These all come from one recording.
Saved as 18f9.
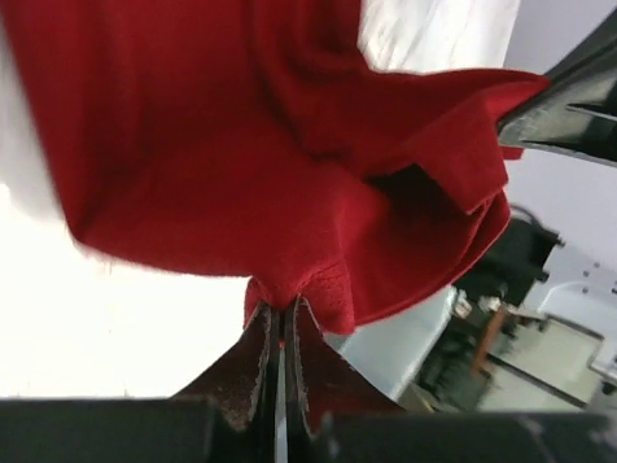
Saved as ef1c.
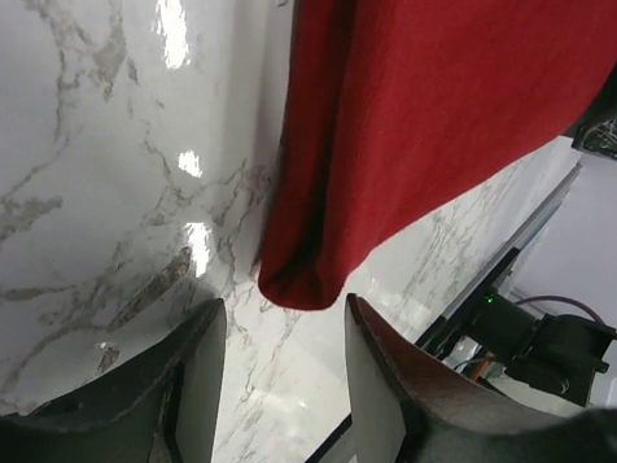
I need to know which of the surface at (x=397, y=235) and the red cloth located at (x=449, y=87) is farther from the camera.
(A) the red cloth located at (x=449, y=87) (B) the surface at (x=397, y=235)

B

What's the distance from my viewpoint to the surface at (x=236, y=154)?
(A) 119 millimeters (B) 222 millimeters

A

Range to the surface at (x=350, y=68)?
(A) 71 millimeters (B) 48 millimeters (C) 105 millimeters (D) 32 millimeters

C

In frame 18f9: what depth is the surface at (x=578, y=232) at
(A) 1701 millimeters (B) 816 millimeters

B

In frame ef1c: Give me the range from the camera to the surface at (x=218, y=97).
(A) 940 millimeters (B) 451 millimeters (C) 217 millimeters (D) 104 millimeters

D

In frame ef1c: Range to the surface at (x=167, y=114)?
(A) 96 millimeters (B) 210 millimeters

A

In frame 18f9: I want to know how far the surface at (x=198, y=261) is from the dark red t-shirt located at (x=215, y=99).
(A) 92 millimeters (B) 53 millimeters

A

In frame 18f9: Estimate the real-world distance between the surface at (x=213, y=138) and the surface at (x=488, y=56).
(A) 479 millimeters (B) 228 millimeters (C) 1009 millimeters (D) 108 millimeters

A

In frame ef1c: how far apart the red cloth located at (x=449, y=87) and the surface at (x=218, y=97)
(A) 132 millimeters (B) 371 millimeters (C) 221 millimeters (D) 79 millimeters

D

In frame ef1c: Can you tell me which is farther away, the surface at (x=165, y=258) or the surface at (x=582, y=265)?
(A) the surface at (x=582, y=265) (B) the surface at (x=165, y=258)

A

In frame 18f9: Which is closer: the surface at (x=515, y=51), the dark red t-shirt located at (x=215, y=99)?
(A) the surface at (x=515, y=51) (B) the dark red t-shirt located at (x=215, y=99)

B

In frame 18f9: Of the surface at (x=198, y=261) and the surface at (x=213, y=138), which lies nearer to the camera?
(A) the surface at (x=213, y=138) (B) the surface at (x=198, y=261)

B

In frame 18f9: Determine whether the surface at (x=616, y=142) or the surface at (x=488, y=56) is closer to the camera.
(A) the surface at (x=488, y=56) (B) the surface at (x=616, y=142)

B

